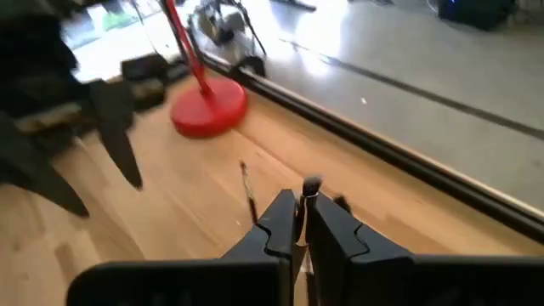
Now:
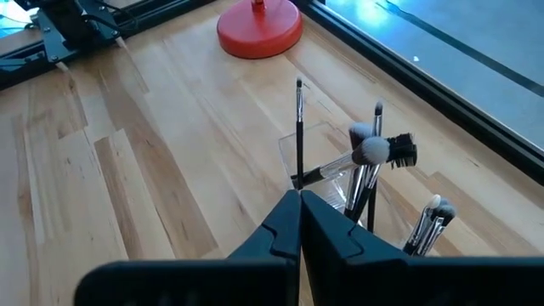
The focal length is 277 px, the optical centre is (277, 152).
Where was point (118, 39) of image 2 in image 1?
[75, 139]
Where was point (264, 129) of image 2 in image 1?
[225, 204]
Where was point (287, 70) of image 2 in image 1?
[239, 142]
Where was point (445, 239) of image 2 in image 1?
hidden
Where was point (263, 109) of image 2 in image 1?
[222, 184]
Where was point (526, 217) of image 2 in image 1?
[470, 242]
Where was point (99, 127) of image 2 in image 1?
[59, 232]
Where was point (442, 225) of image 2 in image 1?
hidden
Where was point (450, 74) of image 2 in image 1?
[396, 109]
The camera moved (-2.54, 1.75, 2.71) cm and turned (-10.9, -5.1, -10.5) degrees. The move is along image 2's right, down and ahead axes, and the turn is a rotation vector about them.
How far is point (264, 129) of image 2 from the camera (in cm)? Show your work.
In image 1: (225, 204)
Lens distortion: small
Corrected for the turn = (225, 204) rotated by (10.9, 5.1, 10.5) degrees = (247, 143)
Shift in x = 247 - 264 = -17 px
Pixels from centre = 247 - 277 = -30 px
Depth = (focal length * move right - pixels from centre * move ahead) / shift = (277 * (-2.54) - (-30) * 2.71) / (-17) = (-703.58 - (-81.3)) / (-17) = -622.28 / (-17) = 36.6 cm
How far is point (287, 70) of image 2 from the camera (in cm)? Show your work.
In image 1: (239, 142)
Lens distortion: small
Corrected for the turn = (239, 142) rotated by (10.9, 5.1, 10.5) degrees = (271, 84)
Shift in x = 271 - 287 = -16 px
Pixels from centre = 271 - 277 = -6 px
Depth = (focal length * move right - pixels from centre * move ahead) / shift = (277 * (-2.54) - (-6) * 2.71) / (-16) = (-703.58 - (-16.26)) / (-16) = -687.32 / (-16) = 43.0 cm
